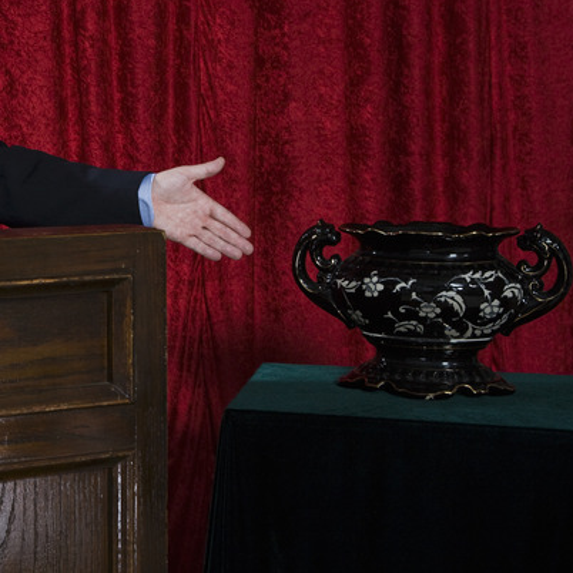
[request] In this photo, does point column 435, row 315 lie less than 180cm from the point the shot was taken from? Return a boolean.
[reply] False
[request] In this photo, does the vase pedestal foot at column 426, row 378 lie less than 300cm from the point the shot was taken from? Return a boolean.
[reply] True
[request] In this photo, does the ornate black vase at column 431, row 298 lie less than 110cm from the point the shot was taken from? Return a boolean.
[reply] False
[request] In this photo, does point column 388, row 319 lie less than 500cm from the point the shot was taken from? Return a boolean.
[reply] True
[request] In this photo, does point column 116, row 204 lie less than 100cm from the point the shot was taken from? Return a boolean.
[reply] False
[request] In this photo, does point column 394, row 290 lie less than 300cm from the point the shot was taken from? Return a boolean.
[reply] True
